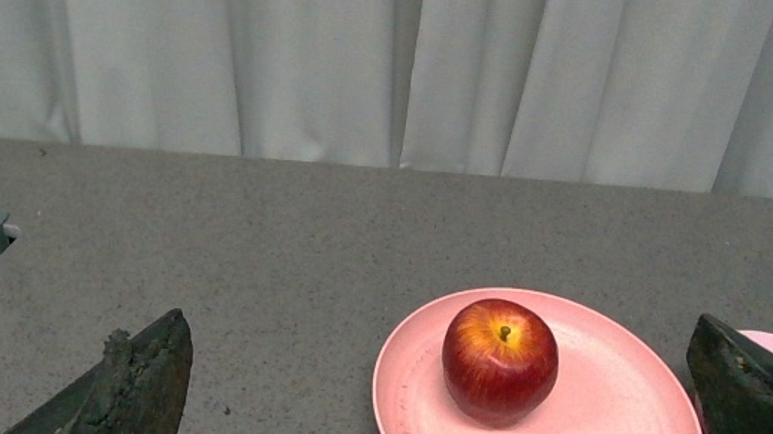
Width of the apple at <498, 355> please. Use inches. 3.1
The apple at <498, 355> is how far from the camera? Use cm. 38.9
